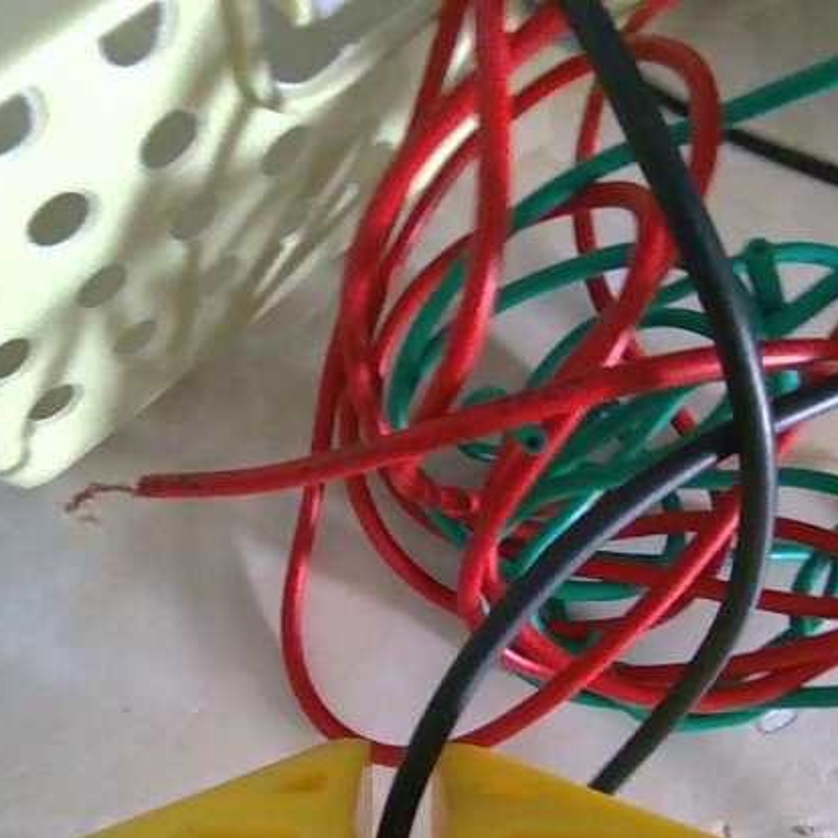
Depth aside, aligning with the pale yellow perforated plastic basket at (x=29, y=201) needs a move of 3.6 centimetres to the left and 6.4 centimetres up.
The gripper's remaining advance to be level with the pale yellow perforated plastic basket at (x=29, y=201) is 1.2 centimetres.
